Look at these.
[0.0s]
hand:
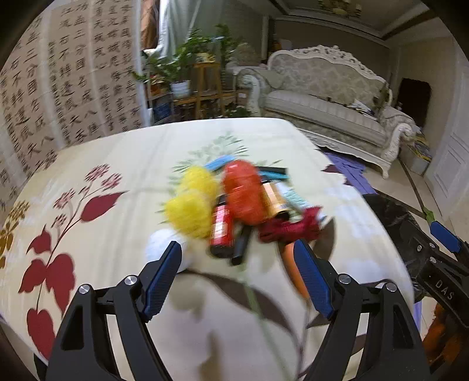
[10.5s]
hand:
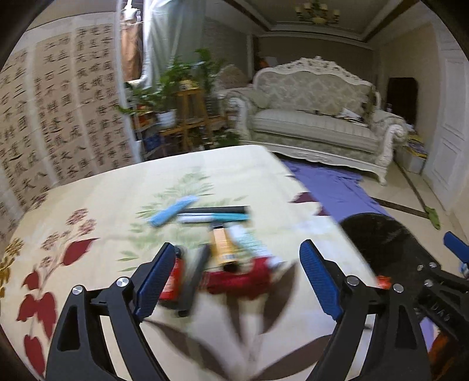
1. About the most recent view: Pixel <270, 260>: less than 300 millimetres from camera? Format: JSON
{"estimate": true}
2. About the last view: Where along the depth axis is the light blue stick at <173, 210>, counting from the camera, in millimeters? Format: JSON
{"estimate_mm": 259}
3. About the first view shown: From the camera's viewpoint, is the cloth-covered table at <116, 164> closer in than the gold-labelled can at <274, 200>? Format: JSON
{"estimate": false}
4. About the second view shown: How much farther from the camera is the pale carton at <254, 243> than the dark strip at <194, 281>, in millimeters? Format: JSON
{"estimate_mm": 29}
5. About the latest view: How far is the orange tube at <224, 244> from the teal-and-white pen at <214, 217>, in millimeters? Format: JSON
{"estimate_mm": 58}
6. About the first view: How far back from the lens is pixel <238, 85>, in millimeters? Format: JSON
{"estimate_mm": 1618}
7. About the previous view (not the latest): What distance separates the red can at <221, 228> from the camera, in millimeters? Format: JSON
{"estimate_mm": 168}
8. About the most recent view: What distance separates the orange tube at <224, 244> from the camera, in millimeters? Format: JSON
{"estimate_mm": 190}
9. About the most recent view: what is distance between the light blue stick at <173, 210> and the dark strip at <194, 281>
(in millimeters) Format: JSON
{"estimate_mm": 122}
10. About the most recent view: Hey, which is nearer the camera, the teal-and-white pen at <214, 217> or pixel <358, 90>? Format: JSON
{"estimate": "teal-and-white pen at <214, 217>"}
